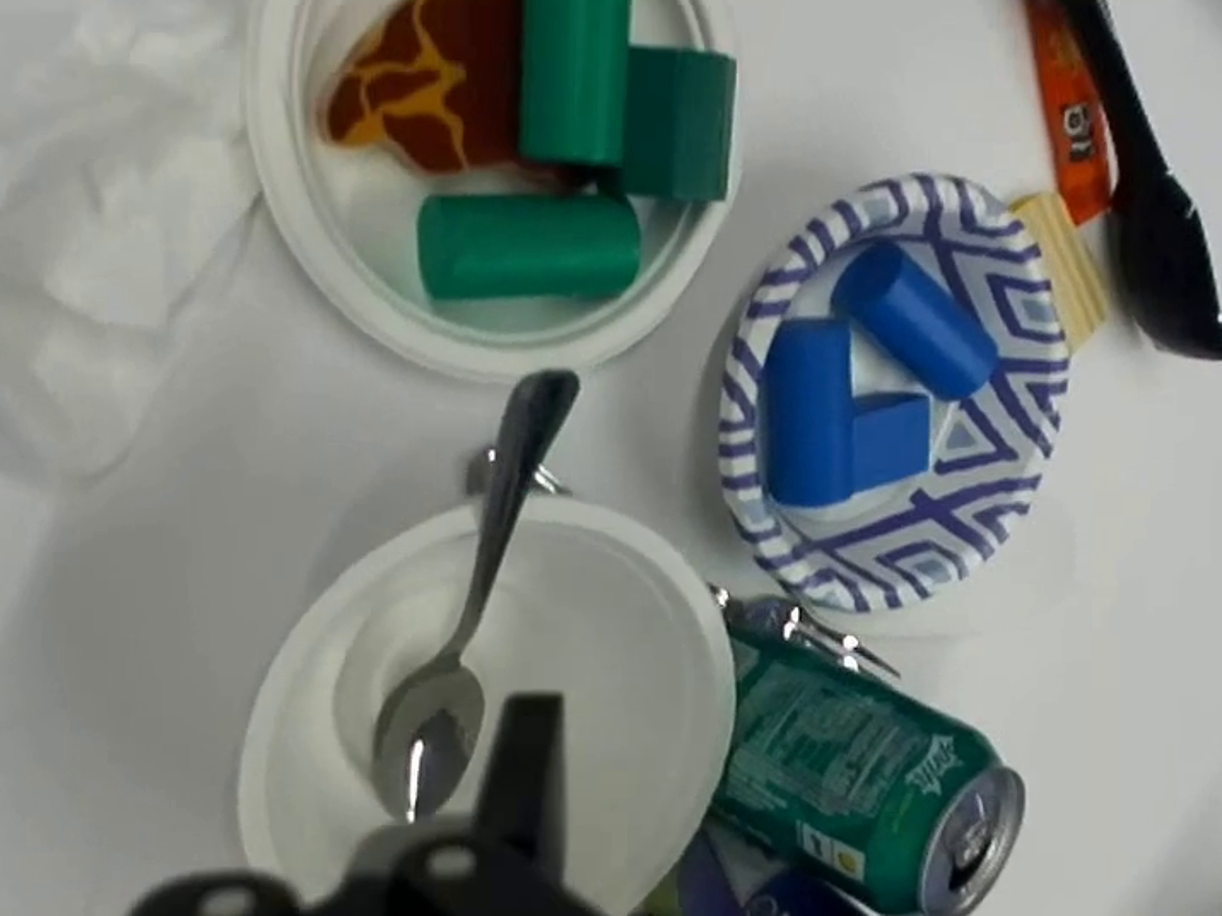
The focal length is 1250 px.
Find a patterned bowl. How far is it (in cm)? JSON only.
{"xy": [995, 481], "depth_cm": 47.6}
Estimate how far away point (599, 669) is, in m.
0.390
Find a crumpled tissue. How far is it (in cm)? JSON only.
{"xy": [40, 253], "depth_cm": 29.8}
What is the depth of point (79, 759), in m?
0.365
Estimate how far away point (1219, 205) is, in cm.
54.9
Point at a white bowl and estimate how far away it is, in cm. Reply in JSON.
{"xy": [629, 643], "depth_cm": 38.4}
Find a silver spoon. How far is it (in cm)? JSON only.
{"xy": [498, 518], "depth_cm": 32.8}
